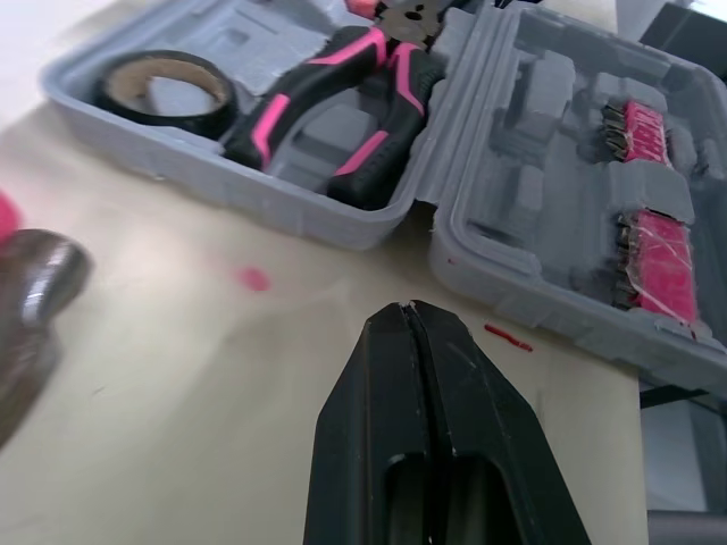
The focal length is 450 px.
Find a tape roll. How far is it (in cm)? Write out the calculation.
Pixel: (122, 85)
Opposite edges: (101, 75), (236, 103)
Size in pixels = sqrt((236 - 101)**2 + (103 - 75)**2) = 138 px
True size ~ 4.4 cm
Depth = focal length * true size / size in pixels = 450 * 4.4 / 138 = 14.3 cm
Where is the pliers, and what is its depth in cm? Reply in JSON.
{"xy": [398, 42], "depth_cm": 20.2}
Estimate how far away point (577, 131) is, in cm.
20.5
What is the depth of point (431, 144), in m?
0.155
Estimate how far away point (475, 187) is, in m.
0.169
